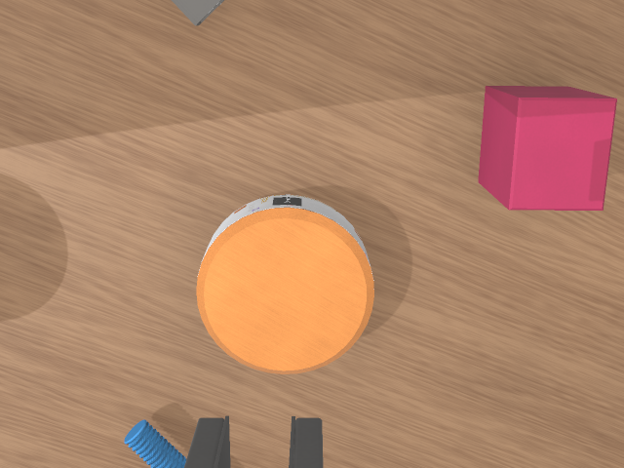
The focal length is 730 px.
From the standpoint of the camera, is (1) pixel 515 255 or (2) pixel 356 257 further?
(1) pixel 515 255

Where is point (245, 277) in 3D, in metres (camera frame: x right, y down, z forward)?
(-0.031, 0.020, 0.342)

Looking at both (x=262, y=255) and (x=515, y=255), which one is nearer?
(x=262, y=255)

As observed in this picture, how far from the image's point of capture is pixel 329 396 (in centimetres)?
40.0

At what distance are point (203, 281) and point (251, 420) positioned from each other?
102 millimetres

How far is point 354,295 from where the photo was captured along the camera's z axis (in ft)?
1.134

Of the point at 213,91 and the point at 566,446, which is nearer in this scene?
the point at 213,91

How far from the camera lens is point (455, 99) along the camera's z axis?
355mm

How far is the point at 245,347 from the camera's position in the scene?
35.2cm

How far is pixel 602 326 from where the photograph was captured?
1.282 feet

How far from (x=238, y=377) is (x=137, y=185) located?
11.6 cm

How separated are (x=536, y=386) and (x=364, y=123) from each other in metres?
0.174

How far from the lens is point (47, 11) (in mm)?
341

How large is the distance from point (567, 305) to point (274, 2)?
0.712 ft

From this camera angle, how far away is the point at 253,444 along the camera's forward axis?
40.7 cm

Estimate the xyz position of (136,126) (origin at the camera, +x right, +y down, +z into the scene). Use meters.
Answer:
(-0.085, -0.052, 0.356)

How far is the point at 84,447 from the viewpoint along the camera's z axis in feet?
1.330
